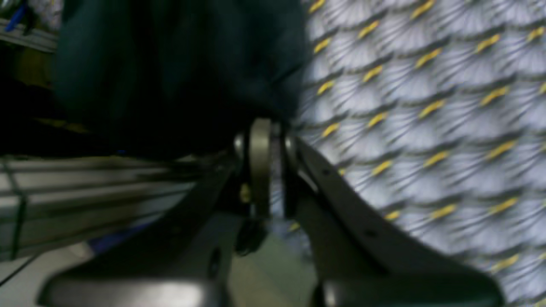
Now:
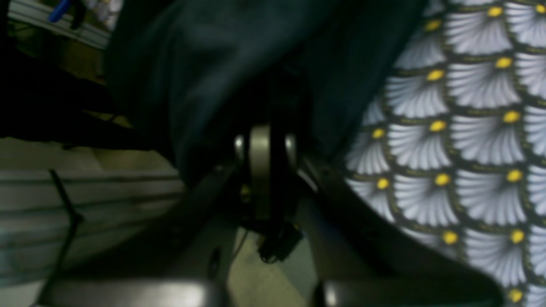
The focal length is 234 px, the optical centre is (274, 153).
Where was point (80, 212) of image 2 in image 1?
[31, 196]
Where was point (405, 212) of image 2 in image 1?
hidden
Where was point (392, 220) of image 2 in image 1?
hidden
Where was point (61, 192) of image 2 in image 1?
[10, 179]
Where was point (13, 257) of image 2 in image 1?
out of view
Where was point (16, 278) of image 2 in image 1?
out of view
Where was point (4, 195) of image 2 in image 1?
out of view
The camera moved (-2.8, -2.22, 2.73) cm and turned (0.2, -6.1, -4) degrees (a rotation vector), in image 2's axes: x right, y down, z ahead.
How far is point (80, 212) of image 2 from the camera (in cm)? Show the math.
Match in image 1: (31, 196)
Lens distortion: small
With the camera's turn undone = (31, 196) rotated by (-0.2, 6.1, 4) degrees = (76, 178)
Disparity in y = 178 - 212 = -34 px
Pixels from centre = 178 - 153 = 25 px
Depth = (focal length * move down - pixels from centre * move ahead) / disparity = (234 * (-2.22) - 25 * 2.73) / (-34) = (-519.48 - 68.25) / (-34) = -587.73 / (-34) = 17.3 cm
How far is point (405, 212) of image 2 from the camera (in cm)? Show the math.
Match in image 1: hidden, so can't triangulate
Depth ~ 12.2 cm
